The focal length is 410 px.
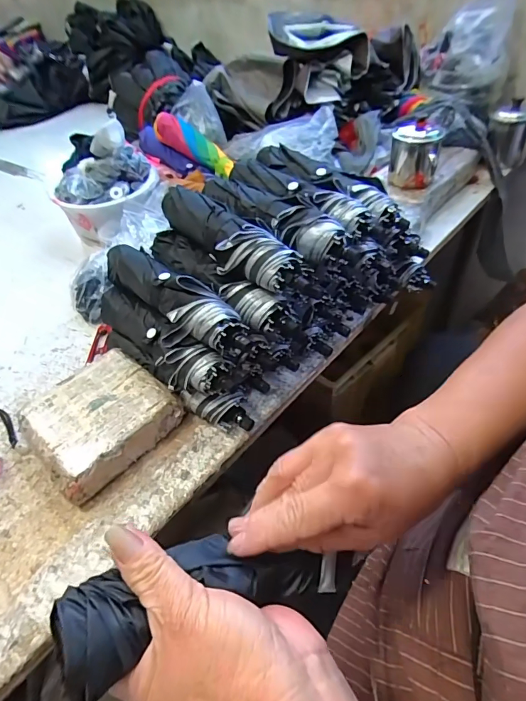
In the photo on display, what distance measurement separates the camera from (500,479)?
25.0 cm

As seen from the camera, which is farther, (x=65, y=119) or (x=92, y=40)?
(x=92, y=40)

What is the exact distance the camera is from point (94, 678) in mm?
175

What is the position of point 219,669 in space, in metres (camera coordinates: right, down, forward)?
(-0.018, 0.131, 0.168)

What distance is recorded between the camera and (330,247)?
412 mm

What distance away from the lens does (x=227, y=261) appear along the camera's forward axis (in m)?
0.417

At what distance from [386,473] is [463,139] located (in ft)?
2.597

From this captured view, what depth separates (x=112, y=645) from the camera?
0.182 metres

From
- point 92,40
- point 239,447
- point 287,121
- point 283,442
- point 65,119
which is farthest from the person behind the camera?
point 92,40

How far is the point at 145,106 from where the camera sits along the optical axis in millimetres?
949

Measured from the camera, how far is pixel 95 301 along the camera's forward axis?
60.6 cm

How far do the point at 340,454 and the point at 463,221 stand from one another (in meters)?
0.655

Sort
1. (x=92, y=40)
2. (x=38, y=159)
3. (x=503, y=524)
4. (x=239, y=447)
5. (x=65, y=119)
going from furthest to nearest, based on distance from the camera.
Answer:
(x=92, y=40) > (x=65, y=119) > (x=38, y=159) > (x=239, y=447) > (x=503, y=524)

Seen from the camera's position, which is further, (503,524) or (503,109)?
(503,109)

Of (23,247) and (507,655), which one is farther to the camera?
(23,247)

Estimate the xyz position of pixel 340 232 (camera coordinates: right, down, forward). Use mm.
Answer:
(78, -119, 411)

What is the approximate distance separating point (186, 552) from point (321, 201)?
1.213 ft

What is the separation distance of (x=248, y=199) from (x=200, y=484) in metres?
0.316

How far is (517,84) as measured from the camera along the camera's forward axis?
2.870 ft

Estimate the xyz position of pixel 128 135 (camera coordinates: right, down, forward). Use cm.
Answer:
(-33.5, -53.5, 101.5)

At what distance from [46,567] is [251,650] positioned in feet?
0.952

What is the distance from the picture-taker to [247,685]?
0.164 metres

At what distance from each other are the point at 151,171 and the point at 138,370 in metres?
0.443
